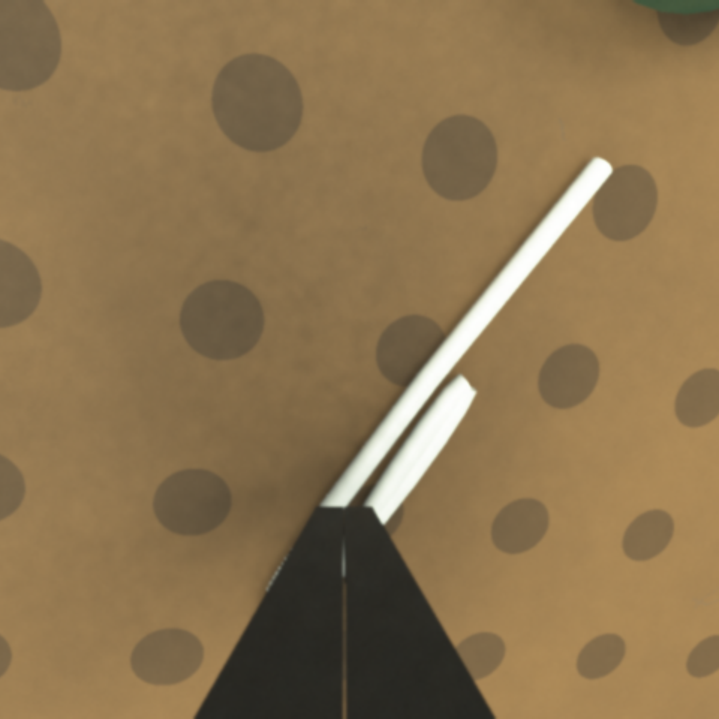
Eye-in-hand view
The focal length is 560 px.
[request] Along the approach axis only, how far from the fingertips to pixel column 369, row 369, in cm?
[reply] 3.9 centimetres.
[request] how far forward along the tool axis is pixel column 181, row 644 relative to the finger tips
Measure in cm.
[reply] 2.6 centimetres.
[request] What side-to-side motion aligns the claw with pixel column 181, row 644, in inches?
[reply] Left: 1.9 inches.
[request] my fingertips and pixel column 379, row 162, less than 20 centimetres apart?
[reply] Yes.
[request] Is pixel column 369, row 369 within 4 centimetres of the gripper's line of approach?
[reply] Yes.
